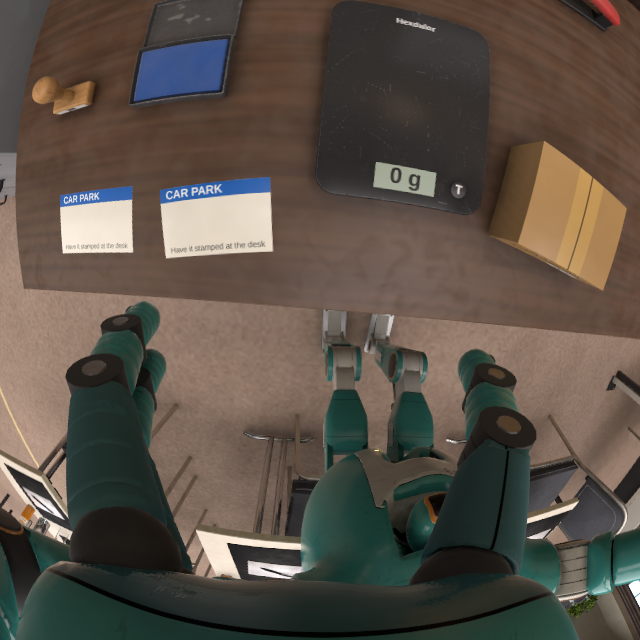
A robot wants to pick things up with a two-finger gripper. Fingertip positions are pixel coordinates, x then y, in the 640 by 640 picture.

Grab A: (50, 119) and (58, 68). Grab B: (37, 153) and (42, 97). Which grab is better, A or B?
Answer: A

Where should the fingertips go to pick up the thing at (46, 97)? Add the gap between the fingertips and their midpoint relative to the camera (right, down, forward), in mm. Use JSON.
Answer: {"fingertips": [[50, 114], [58, 72]], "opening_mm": 52, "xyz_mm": [-290, -248, 178]}

